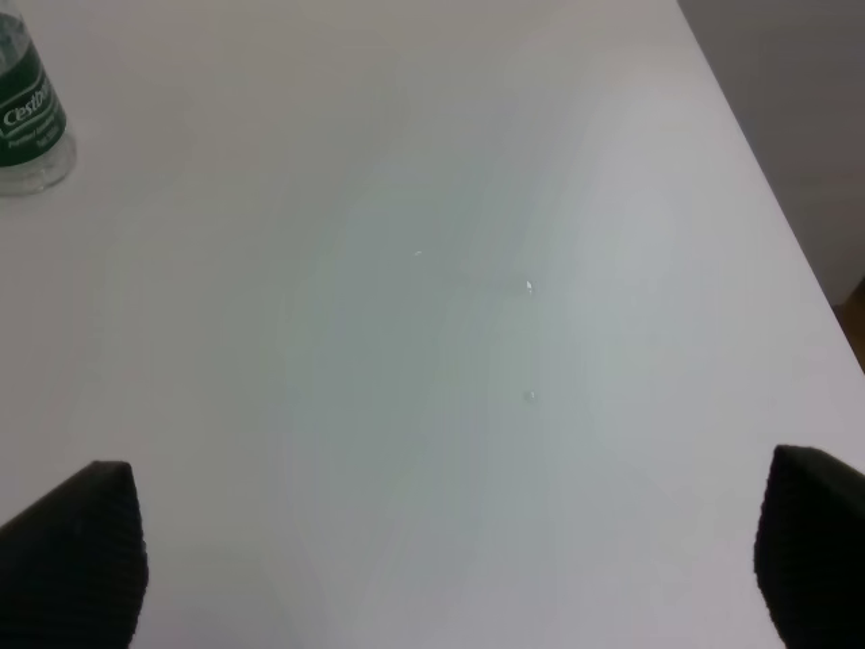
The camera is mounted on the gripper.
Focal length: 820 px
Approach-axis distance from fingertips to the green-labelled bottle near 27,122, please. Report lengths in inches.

11.1 in

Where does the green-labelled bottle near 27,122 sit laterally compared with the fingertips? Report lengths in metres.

Left: 0.175 m

